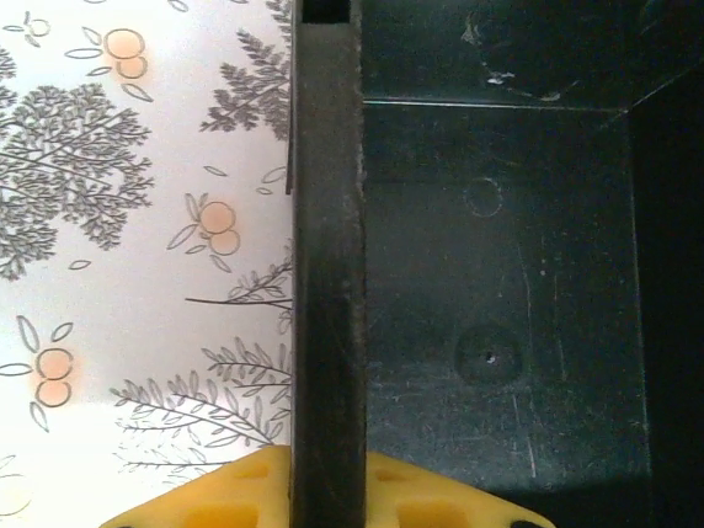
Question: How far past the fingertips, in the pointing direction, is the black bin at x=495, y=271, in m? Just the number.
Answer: 0.060

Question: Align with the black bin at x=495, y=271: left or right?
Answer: right

